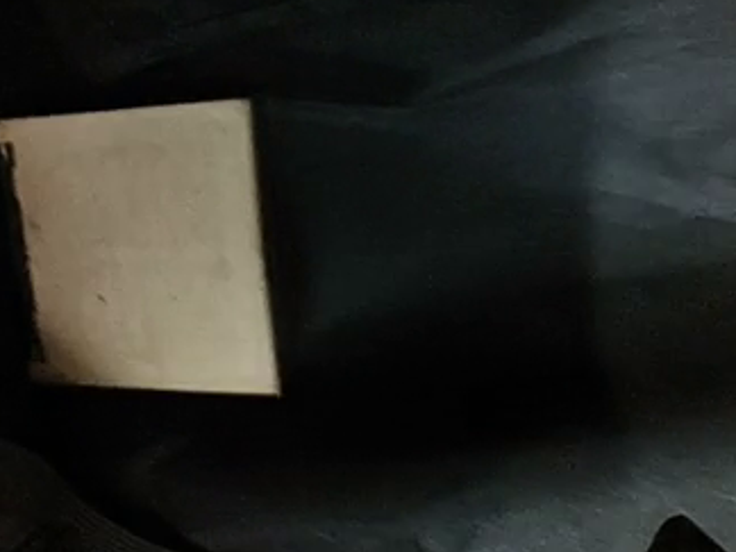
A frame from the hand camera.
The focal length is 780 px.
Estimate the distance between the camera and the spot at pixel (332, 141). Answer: 0.163 m
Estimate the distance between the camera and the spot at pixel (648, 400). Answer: 0.156 m
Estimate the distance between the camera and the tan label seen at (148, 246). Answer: 0.172 m
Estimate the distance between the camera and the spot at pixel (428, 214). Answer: 0.163 m
